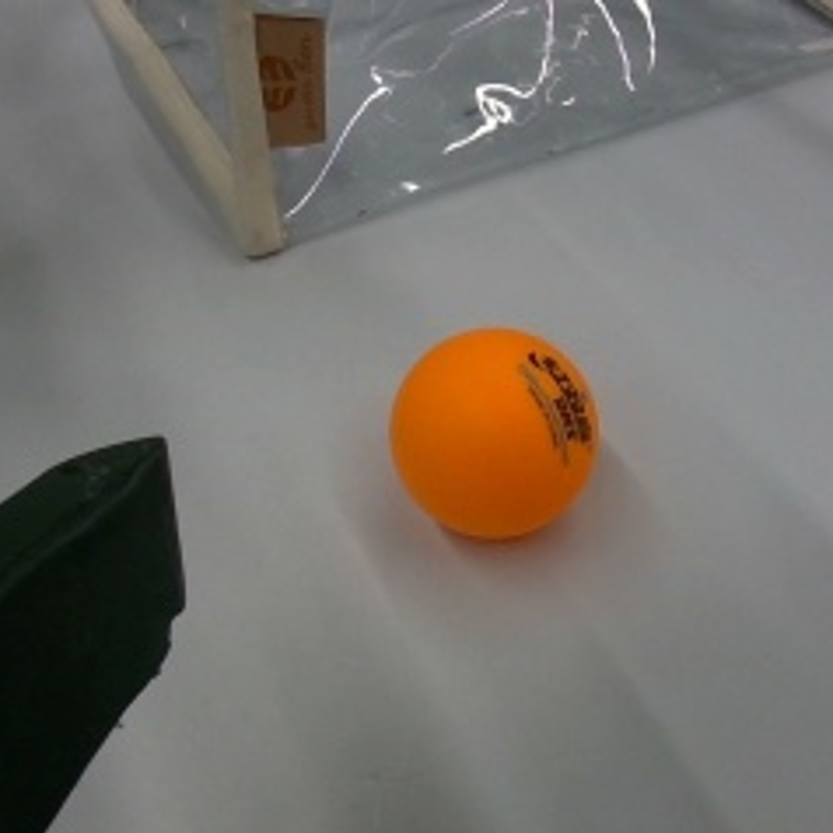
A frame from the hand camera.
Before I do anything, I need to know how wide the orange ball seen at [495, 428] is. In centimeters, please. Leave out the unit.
3.8
